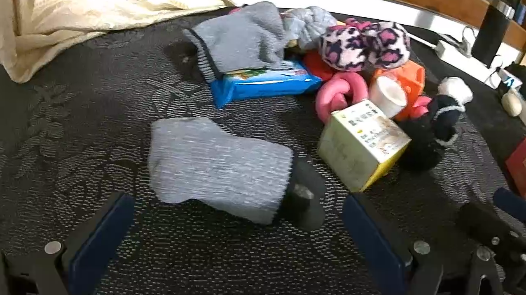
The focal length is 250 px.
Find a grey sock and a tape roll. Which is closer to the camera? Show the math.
Grey sock: pixel (217, 172), depth: about 13.0 cm
Tape roll: pixel (390, 92), depth: about 20.1 cm
Compare the depths: 13.0 < 20.1
Answer: grey sock
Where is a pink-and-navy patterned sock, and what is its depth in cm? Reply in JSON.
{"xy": [365, 44], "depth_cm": 19.7}
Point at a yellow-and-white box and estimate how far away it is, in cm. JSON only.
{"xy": [361, 147], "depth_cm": 15.2}
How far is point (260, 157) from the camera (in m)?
0.136
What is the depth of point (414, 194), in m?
0.171
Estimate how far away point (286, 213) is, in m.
0.137
